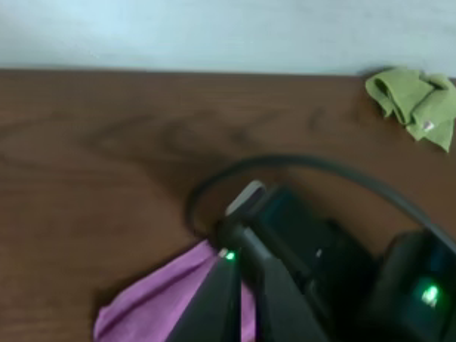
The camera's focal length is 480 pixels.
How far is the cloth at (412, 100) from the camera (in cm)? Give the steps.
True size ≈ 10.2 cm
Edges: (404, 125), (423, 72)
Apparent size = √((423 − 404)² + (125 − 72)²) = 56 px
Depth = focal length × true size / apparent size = 480 × 10.2 / 56 = 87.4 cm
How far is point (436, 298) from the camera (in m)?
0.239
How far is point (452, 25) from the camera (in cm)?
81.7
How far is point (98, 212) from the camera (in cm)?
52.4
